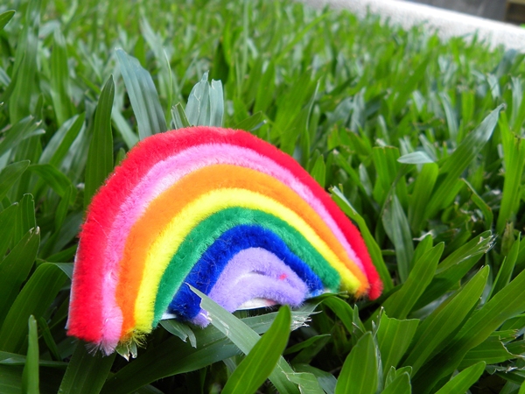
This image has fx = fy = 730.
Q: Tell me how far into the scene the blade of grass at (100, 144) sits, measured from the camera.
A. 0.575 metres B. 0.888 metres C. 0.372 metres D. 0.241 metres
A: D. 0.241 metres
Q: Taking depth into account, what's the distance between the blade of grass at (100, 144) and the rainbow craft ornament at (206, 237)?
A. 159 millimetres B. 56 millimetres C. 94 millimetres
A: B. 56 millimetres
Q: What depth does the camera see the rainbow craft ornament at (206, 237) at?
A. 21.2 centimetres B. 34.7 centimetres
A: A. 21.2 centimetres
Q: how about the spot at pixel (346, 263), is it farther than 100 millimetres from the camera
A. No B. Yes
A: B. Yes
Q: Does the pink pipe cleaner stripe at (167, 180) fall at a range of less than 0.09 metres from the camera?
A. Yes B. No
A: B. No
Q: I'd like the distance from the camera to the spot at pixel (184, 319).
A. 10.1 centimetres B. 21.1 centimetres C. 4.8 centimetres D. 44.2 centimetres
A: B. 21.1 centimetres
